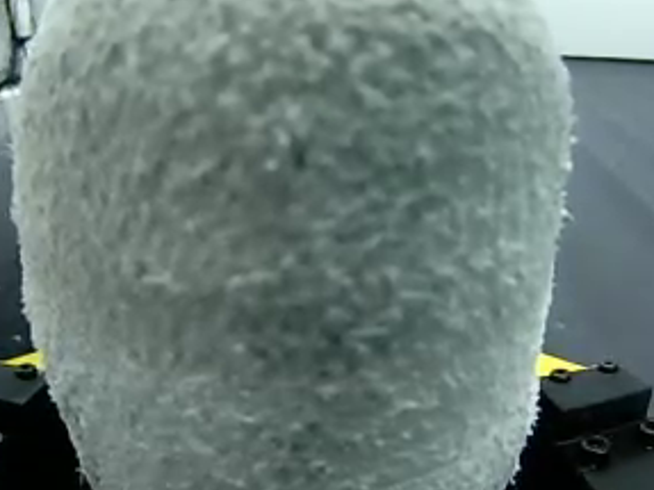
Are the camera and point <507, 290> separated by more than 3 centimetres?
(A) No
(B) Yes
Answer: B
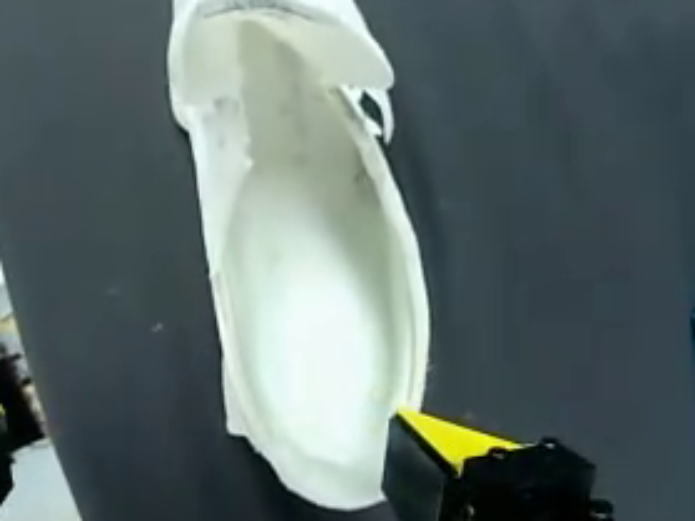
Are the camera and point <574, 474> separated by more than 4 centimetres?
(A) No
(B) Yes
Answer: B
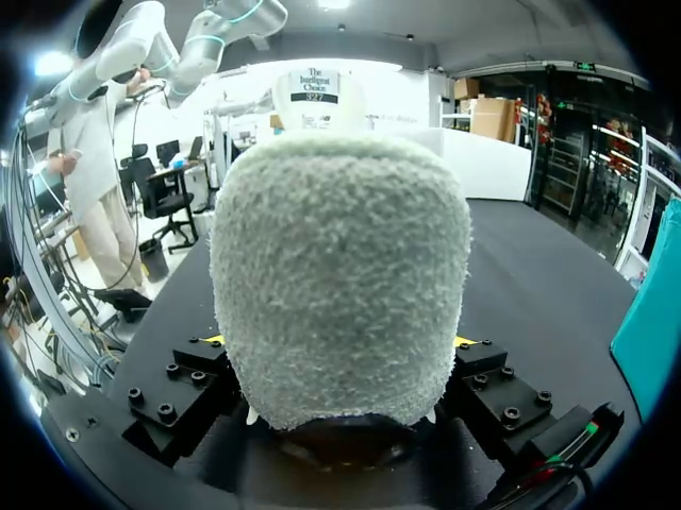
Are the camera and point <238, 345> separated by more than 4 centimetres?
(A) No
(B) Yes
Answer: B
